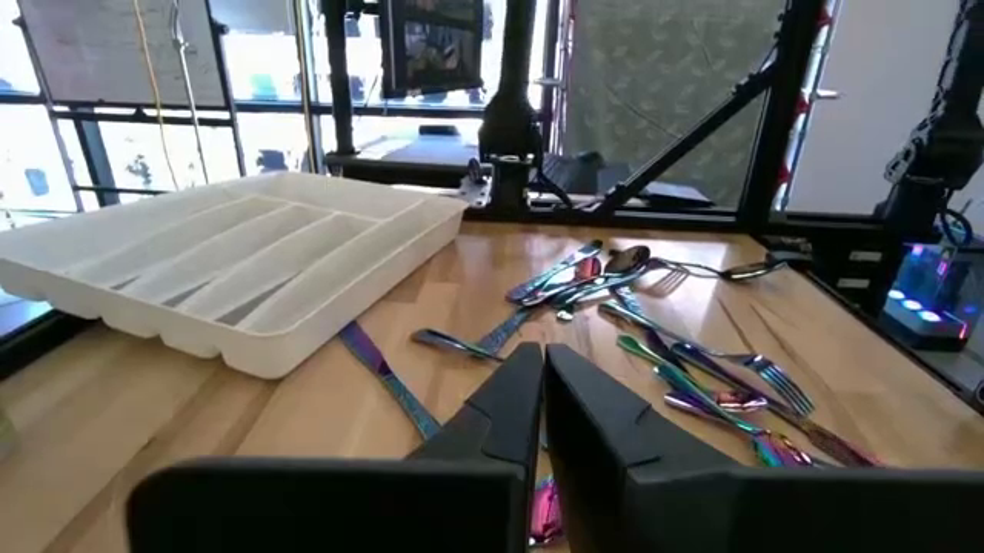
Query: Which one is the hand closer to, the slim dark-looking utensil handle @ (357, 340) or the white compartmented tray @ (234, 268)?
Result: Closer one's the slim dark-looking utensil handle.
